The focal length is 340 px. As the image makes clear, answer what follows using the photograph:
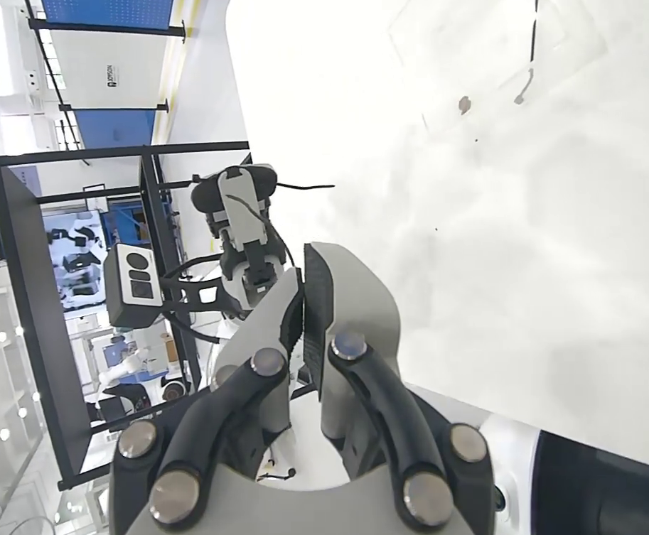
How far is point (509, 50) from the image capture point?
0.215 meters

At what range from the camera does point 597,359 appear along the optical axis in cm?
21.7

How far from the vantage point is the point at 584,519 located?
51.1 centimetres

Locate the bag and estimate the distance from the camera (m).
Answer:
[497,9], 0.214 m

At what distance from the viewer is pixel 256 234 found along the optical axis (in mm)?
226

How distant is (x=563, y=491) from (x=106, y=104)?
4328mm

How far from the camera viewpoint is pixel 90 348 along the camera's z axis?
151.71 inches

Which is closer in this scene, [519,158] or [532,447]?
[519,158]

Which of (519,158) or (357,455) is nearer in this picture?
(357,455)

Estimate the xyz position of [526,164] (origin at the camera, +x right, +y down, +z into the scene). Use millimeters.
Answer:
(132, -65, 226)

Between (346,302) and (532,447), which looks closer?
(346,302)

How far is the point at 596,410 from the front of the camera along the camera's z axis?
224 millimetres

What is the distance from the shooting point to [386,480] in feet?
0.220

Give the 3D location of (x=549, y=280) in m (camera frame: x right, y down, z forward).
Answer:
(0.148, 0.011, 0.231)

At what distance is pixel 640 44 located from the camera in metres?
0.161

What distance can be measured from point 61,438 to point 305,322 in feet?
3.311

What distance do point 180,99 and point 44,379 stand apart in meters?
3.332

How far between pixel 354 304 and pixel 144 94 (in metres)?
4.124
